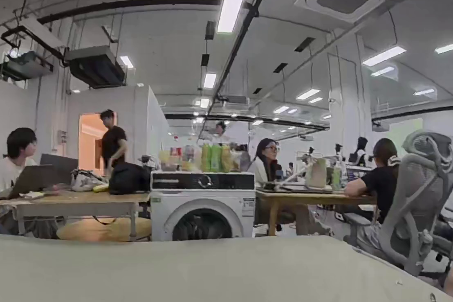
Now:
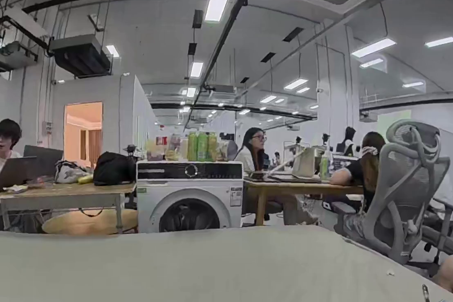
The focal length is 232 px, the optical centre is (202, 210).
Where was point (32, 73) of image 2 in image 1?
[48, 82]
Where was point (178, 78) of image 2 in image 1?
[192, 89]
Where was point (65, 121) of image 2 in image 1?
[80, 130]
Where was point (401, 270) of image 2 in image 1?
[409, 279]
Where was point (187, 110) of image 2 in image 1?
[200, 121]
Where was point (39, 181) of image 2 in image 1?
[55, 188]
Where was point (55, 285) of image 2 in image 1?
[70, 288]
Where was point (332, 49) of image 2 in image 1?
[343, 59]
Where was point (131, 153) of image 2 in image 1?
[145, 163]
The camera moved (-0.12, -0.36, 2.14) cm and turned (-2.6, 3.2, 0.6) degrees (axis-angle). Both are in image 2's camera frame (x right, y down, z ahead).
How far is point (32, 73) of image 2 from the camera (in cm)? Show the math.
Same point in image 1: (48, 82)
Lens distortion: too large to triangulate
Depth by eye ≈ 411.2 cm
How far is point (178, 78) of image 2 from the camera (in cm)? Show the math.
Same point in image 1: (192, 89)
Lens distortion: too large to triangulate
Depth by eye ≈ 731.3 cm
